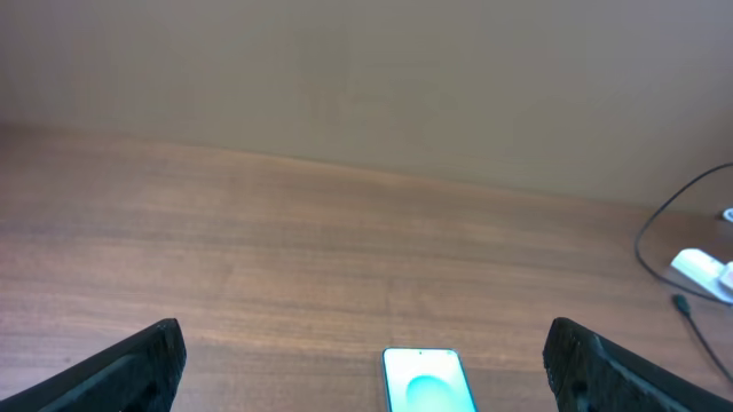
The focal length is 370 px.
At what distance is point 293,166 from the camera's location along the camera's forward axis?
604mm

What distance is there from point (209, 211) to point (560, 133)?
0.574 metres

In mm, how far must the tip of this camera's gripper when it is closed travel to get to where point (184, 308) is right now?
287

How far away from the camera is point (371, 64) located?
56.2 cm

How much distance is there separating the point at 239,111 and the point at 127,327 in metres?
0.381

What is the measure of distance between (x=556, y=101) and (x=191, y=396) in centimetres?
63.5

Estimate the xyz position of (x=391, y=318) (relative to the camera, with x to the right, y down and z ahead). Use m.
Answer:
(0.023, 0.109, 0.361)

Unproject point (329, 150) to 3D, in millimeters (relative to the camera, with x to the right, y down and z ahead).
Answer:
(-64, -96, 631)

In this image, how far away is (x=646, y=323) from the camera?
0.422 m

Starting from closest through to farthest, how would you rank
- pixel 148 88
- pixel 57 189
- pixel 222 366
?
pixel 222 366 → pixel 57 189 → pixel 148 88

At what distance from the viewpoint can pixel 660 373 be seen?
64 millimetres

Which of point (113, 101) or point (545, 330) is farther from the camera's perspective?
point (113, 101)

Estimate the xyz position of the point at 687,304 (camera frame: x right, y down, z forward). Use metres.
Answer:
(0.402, 0.123, 0.461)

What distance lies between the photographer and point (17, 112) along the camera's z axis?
56.9 cm

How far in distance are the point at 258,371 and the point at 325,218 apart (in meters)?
0.235

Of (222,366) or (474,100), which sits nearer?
(222,366)

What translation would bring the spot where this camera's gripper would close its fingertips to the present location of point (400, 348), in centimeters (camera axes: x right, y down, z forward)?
(3.0, 9.3, 23.6)

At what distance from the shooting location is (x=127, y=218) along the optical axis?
42.1 centimetres

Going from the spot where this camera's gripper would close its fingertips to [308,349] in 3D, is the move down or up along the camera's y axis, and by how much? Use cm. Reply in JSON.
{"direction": "down", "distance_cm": 8.8}

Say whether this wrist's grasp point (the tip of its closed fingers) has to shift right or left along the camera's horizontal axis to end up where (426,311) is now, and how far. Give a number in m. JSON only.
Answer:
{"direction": "right", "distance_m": 0.061}

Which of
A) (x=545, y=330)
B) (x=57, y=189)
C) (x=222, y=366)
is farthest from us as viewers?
(x=57, y=189)

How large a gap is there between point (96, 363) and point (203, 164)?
538 mm

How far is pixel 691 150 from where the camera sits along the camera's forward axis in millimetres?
668

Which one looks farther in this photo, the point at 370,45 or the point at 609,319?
the point at 370,45

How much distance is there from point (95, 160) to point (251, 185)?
21.9 cm

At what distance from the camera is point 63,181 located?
0.459 metres

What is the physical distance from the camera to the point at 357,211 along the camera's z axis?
521 mm
